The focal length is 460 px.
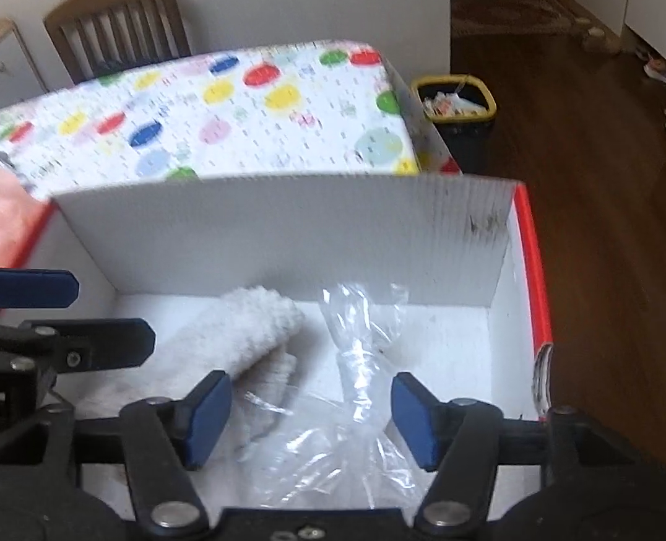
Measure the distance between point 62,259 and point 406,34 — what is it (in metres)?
1.208

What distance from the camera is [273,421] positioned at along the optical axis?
251 millimetres

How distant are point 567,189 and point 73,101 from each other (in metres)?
1.373

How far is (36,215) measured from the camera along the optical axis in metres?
0.241

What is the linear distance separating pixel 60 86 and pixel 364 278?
4.690 ft

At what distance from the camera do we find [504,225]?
226 mm

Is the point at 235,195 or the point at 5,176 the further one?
the point at 5,176

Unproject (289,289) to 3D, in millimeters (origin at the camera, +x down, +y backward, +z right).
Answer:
(12, -295, -28)

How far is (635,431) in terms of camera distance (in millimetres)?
860

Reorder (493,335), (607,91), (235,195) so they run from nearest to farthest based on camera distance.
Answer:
(235,195) < (493,335) < (607,91)

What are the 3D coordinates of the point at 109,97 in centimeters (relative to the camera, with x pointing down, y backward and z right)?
(-23.5, -53.9, -29.8)

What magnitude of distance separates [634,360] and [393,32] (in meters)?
1.092

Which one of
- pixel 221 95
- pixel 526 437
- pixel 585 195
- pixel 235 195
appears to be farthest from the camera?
pixel 585 195

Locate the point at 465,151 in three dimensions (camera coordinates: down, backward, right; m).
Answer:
(-0.344, -1.271, 0.386)

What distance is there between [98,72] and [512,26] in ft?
6.540

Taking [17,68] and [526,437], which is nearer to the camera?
[526,437]

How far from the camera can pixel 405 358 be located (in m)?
0.271

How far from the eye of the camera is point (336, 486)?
0.703 feet

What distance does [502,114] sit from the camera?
1602mm

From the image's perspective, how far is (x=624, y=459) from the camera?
0.227 ft

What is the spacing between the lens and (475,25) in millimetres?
2070

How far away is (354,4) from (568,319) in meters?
1.006
